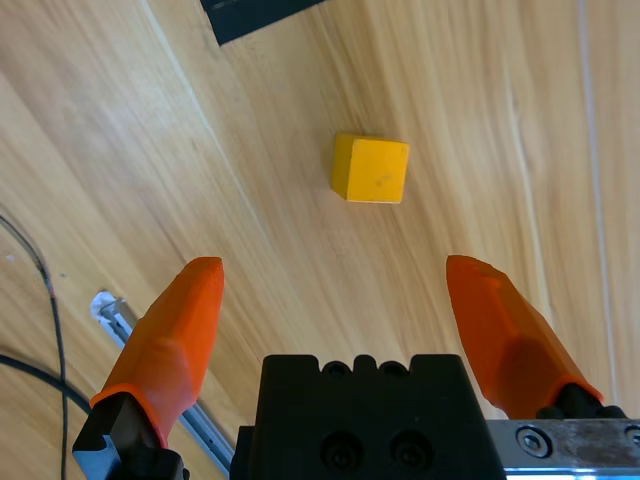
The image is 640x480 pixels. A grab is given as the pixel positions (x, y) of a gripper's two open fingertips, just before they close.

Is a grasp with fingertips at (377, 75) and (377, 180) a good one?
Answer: No

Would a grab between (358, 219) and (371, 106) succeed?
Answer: Yes

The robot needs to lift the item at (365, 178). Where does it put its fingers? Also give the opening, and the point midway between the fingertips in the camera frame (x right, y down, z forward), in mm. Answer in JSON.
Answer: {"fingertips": [[353, 218], [372, 108]], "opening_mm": 79, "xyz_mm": [31, -59, 283]}

